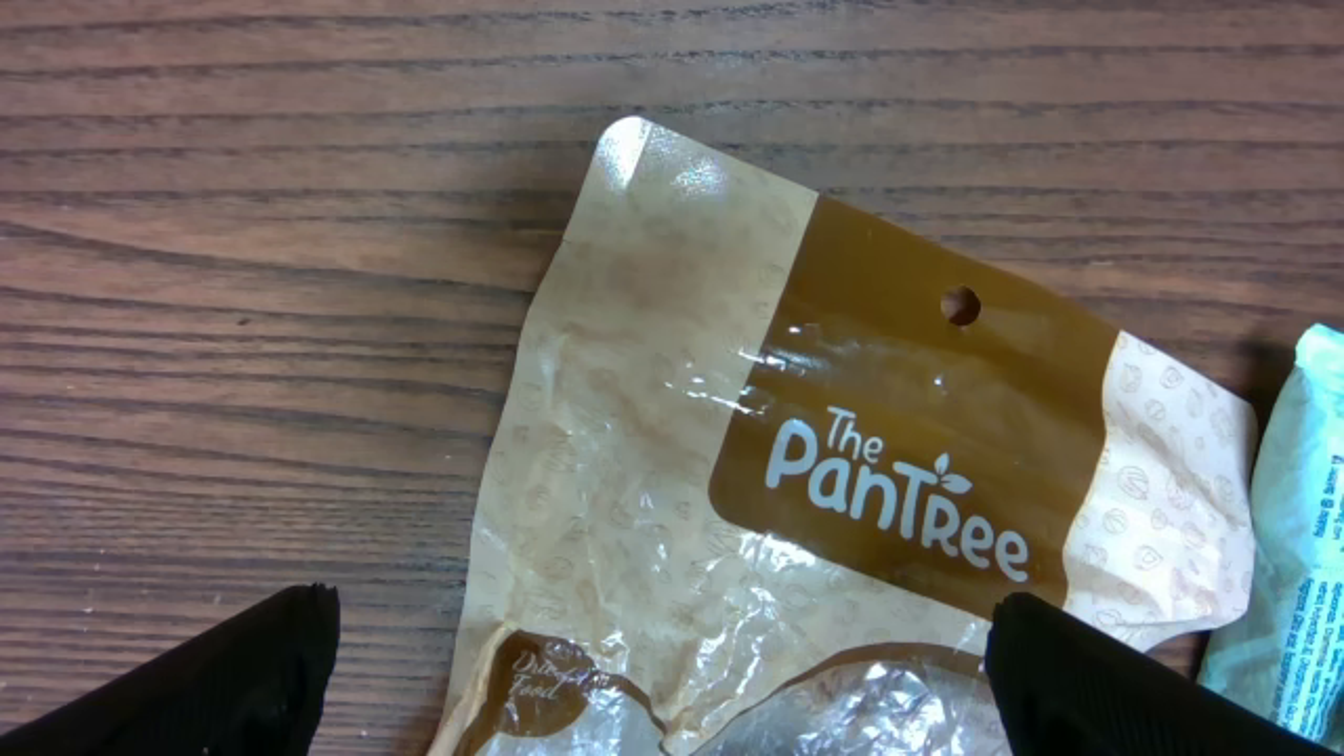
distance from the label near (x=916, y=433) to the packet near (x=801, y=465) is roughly 0.9 inches
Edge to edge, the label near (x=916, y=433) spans 2.7 inches.
